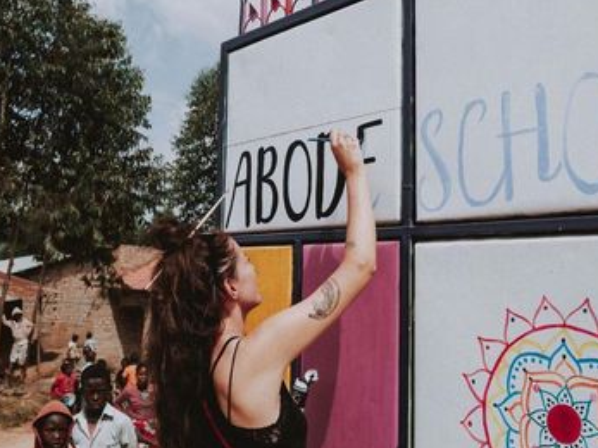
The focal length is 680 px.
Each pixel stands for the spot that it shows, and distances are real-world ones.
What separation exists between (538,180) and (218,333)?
98 cm

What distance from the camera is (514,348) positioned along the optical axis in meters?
1.93

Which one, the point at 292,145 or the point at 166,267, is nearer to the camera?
the point at 166,267

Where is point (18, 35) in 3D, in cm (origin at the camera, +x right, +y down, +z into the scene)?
(-549, -369, 1311)

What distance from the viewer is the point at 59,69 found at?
44.0 feet

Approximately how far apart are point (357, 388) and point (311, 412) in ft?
0.98

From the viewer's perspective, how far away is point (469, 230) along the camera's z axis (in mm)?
2069

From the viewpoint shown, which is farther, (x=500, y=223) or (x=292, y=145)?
(x=292, y=145)

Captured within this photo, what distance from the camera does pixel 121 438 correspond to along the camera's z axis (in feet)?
15.6

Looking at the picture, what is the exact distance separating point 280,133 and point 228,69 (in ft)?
1.80

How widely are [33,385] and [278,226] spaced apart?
1665cm

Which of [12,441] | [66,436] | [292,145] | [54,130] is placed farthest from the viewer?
[54,130]

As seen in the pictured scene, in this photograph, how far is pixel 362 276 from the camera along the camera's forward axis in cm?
190

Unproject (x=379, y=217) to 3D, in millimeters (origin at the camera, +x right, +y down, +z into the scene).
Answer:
(276, -22, 2344)

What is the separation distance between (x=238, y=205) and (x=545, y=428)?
1.65m

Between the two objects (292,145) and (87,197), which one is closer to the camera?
(292,145)

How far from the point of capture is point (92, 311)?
2128 centimetres

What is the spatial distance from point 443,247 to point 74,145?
13.4 metres

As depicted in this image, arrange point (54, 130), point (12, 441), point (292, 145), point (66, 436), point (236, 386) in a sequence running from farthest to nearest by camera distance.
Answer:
point (54, 130), point (12, 441), point (66, 436), point (292, 145), point (236, 386)

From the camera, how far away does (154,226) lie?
197cm

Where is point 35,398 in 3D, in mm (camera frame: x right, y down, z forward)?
(-5878, 3889, 15320)

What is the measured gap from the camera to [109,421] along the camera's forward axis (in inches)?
187

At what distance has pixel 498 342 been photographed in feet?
6.46
